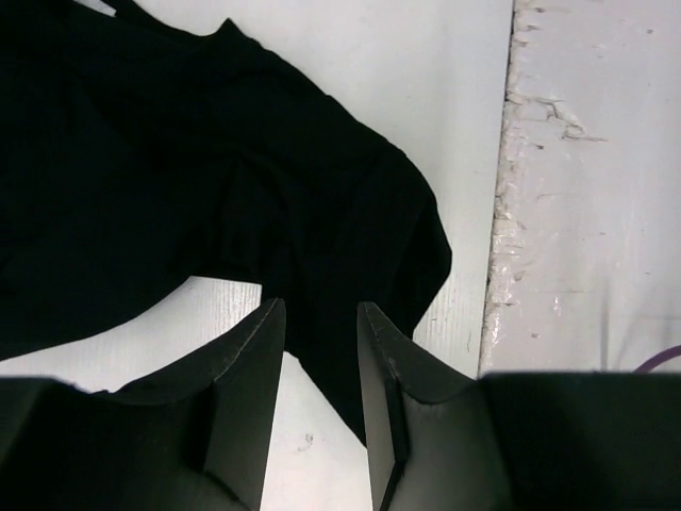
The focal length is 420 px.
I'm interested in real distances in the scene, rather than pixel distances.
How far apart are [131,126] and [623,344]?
0.444 meters

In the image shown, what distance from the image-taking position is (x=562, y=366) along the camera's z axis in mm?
354

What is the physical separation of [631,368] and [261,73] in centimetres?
39.7

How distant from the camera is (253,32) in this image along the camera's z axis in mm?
327

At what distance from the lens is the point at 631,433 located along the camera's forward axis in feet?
0.103

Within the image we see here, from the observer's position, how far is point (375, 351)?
0.326ft

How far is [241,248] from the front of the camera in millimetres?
322

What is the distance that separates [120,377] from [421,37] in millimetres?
367

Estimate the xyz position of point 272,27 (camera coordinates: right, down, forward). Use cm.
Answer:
(-5.0, -18.6, 32.7)

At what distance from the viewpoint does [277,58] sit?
318 millimetres

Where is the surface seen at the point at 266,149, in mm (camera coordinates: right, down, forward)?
(-54, -88, 325)

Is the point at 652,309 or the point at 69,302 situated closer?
the point at 69,302

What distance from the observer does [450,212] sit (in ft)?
1.123

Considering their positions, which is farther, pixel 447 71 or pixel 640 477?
pixel 447 71

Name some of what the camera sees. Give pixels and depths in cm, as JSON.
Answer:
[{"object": "black cloth", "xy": [161, 191], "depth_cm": 31.8}]

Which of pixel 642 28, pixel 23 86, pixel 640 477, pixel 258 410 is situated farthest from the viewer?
pixel 642 28

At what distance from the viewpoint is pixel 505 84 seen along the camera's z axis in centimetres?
34.0

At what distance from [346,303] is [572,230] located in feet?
0.662
